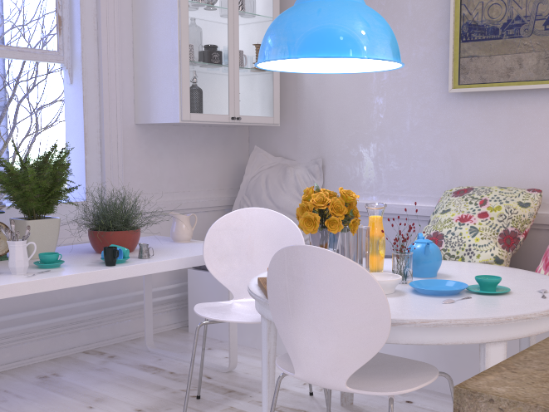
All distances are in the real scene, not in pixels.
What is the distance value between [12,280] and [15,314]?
1.08 metres

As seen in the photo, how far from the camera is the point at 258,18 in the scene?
4450mm

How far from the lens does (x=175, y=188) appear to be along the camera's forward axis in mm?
4553

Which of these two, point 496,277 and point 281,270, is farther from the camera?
point 496,277

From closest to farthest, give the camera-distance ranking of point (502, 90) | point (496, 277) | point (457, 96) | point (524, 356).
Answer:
point (524, 356)
point (496, 277)
point (502, 90)
point (457, 96)

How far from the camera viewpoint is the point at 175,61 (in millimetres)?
4033

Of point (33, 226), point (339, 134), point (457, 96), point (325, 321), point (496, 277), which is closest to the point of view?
point (325, 321)

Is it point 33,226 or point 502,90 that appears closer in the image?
point 33,226

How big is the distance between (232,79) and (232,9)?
1.30 ft

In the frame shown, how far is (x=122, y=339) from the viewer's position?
4221 millimetres

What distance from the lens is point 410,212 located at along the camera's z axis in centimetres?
417

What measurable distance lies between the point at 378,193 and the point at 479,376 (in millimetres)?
3516

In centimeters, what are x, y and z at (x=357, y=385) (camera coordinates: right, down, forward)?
(24, 52, 210)

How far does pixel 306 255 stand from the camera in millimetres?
2004

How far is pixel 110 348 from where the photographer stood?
409cm

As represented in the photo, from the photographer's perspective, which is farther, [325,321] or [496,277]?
[496,277]

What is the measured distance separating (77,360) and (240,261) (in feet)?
3.99

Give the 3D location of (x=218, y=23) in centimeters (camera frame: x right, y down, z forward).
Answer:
(-32, -103, 421)

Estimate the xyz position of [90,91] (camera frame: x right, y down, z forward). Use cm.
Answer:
(-101, -62, 411)

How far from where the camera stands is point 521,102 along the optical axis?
3.72 metres

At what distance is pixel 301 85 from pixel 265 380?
262 centimetres

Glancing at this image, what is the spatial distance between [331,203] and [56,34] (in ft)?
7.38

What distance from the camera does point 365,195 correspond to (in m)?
4.39
